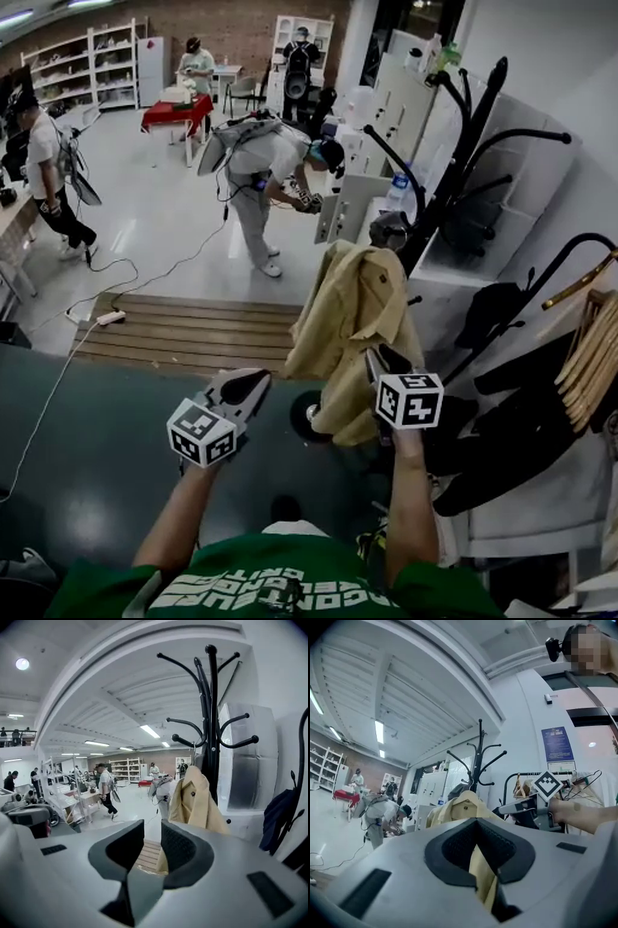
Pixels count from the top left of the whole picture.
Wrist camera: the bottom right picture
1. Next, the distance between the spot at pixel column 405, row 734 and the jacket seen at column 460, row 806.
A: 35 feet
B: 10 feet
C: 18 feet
B
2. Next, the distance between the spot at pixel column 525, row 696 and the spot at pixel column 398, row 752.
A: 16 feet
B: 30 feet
A
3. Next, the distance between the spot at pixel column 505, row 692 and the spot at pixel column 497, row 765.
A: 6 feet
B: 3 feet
A
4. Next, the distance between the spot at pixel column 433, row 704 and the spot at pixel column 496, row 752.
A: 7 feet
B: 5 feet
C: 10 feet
B
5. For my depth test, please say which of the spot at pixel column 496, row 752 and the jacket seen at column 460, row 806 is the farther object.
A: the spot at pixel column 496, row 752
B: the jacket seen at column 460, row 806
A
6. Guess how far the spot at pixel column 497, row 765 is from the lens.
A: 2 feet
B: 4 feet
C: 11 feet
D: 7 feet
B
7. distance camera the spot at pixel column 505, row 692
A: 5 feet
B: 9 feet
A
